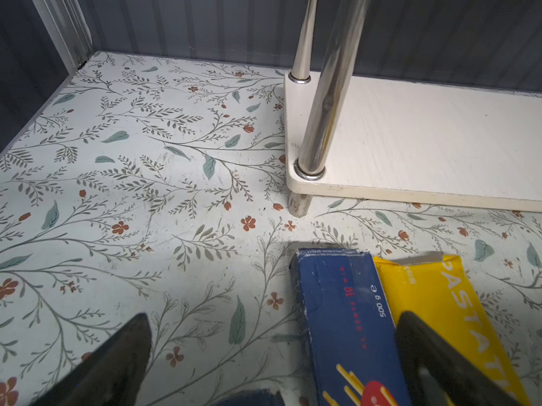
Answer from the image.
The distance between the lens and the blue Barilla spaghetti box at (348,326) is one hundred eighty-three millimetres.
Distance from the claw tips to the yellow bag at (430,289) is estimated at one hundred ninety-two millimetres.
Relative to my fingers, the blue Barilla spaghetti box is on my right.
